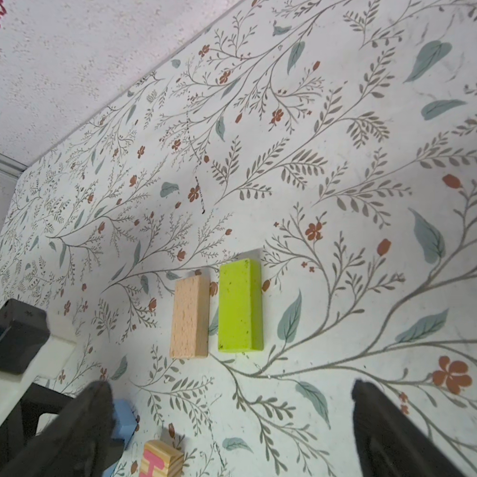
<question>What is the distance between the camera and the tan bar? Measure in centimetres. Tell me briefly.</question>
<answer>The camera is separated from the tan bar by 25.2 centimetres.</answer>
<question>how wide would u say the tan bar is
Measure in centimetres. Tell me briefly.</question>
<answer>The real width of the tan bar is roughly 3.2 centimetres.</answer>
